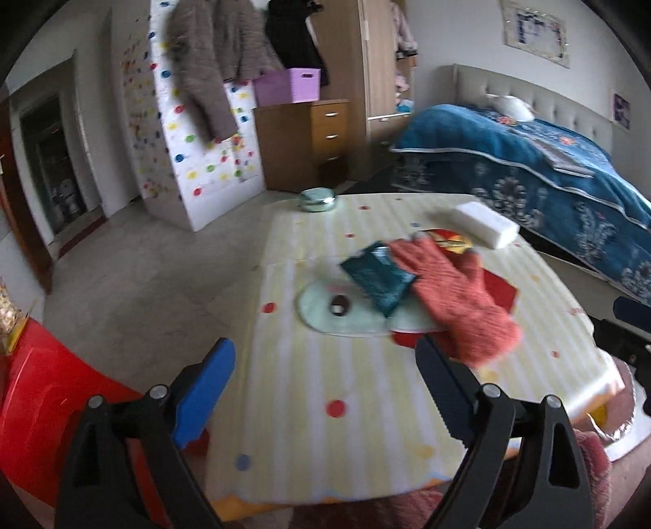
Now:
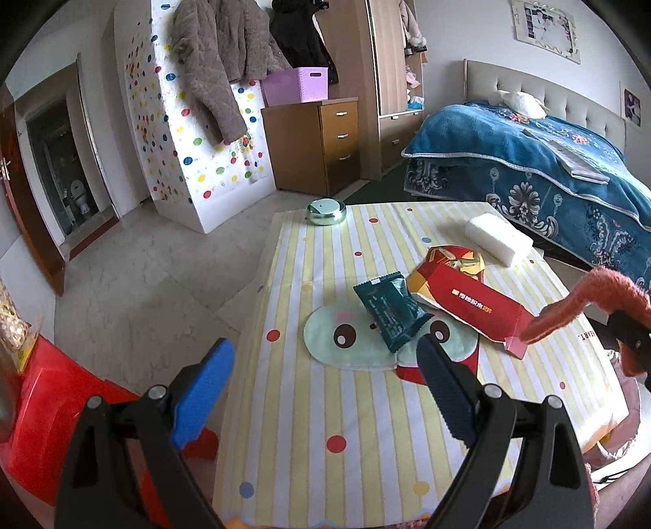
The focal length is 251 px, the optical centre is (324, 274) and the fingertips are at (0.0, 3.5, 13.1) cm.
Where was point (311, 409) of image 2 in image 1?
[309, 374]
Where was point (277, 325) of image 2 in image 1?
[273, 298]
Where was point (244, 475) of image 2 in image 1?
[241, 447]
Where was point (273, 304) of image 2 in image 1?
[268, 280]
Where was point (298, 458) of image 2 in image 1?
[297, 423]
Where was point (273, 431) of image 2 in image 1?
[270, 398]
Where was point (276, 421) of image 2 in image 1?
[273, 388]
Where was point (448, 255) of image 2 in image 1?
[436, 237]
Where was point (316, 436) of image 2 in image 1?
[315, 401]
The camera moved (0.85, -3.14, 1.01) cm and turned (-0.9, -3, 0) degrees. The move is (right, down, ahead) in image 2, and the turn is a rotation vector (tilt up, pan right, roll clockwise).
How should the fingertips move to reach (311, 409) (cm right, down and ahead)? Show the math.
In image 1: (309, 374)
Lens distortion: too large to triangulate
Estimated depth ≈ 18.6 cm
Right of the camera ≈ -1.1 cm
Down from the camera ≈ 11.1 cm
Offset = (right, down, depth) − fingertips = (-1.1, 11.1, 18.6) − (0.0, 3.5, 13.1) = (-1.1, 7.6, 5.5) cm
Would the fingertips close on that exact spot? no
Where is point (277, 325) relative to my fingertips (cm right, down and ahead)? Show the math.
In image 1: (273, 298)
Lens distortion: small
Without the rotation = (273, 298) rotated by (0.9, 3, 0) degrees = (287, 294)
Parallax in y = 294 − 325 = -31 px
Pixels from centre = 294 − 274 = 20 px
Depth = (focal length × move down − pixels from centre × move ahead) / parallax = (251 × (-3.14) − 20 × 1.01) / (-31) = (-788.14 − 20.2) / (-31) = -808.34 / (-31) = 26.1 cm
Right of the camera = (x − centre x) × depth / focal length = (277 − 324) × 26.1 / 251 = -4.9 cm
Down from the camera = (y − centre y) × depth / focal length = (325 − 274) × 26.1 / 251 = 5.3 cm
Offset = (right, down, depth) − fingertips = (-4.9, 5.3, 26.1) − (0.0, 3.5, 13.1) = (-4.9, 1.8, 13.0) cm
Would the fingertips close on that exact spot? no
